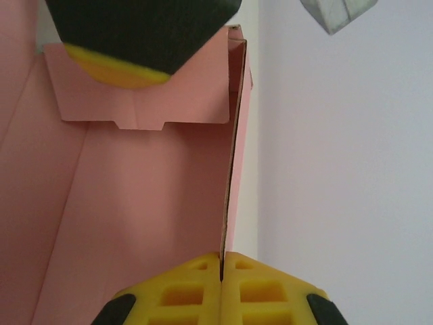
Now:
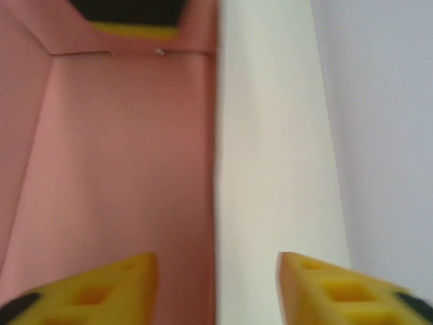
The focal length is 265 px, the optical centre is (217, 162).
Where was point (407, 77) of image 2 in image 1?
[325, 123]
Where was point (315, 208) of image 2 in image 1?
[239, 230]
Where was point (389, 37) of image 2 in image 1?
[316, 87]
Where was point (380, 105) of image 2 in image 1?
[301, 142]
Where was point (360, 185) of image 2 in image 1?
[275, 209]
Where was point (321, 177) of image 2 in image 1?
[247, 201]
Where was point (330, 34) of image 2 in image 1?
[270, 69]
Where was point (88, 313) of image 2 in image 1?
on the gripper
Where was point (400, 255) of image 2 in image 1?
[298, 272]
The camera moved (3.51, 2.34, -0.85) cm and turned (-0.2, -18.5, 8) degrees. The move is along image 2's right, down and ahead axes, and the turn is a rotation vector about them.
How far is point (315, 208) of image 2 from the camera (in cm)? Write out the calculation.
In image 1: (239, 230)
Lens distortion: small
Corrected for the turn = (239, 230) rotated by (0.2, 18.5, -8) degrees = (341, 225)
Parallax in x = 341 − 315 = 26 px
Pixels from centre = 341 − 217 = 124 px
Depth = (focal length × move right − pixels from centre × move ahead) / parallax = (265 × 3.51 − 124 × (-0.85)) / 26 = (930.15 − (-105.4)) / 26 = 1035.55 / 26 = 39.8 cm
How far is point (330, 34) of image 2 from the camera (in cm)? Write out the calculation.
In image 1: (270, 69)
Lens distortion: small
Corrected for the turn = (270, 69) rotated by (0.2, 18.5, -8) degrees = (352, 43)
Parallax in x = 352 − 330 = 22 px
Pixels from centre = 352 − 217 = 135 px
Depth = (focal length × move right − pixels from centre × move ahead) / parallax = (265 × 3.51 − 135 × (-0.85)) / 22 = (930.15 − (-114.75)) / 22 = 1044.9 / 22 = 47.5 cm
